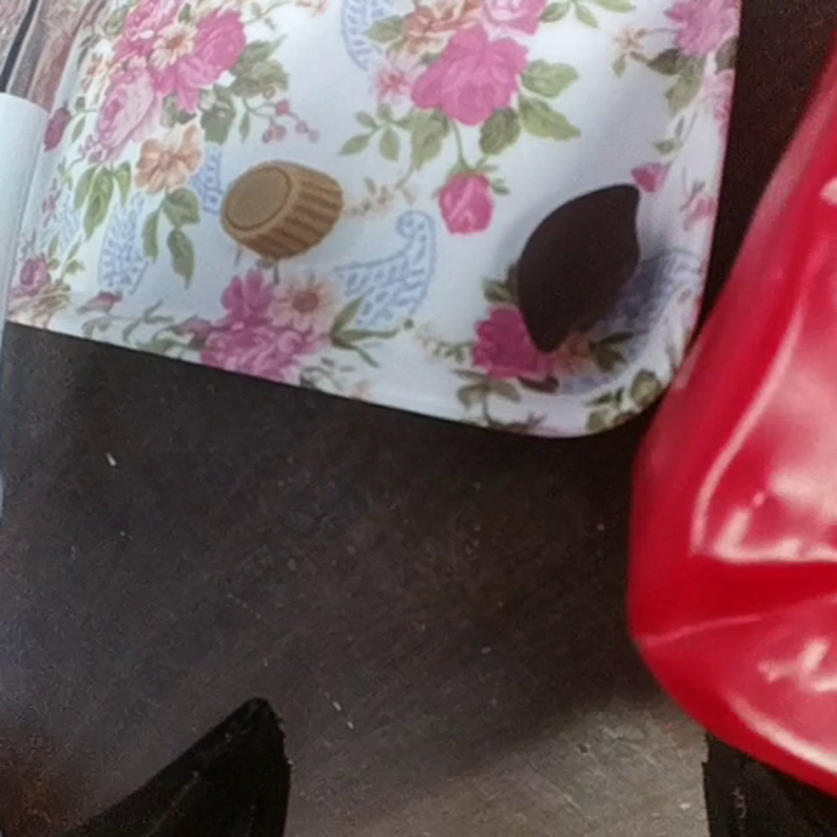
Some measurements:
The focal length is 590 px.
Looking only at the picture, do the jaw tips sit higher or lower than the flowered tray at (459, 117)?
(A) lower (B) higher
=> (A)
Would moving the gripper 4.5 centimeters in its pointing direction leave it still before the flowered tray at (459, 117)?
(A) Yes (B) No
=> (A)
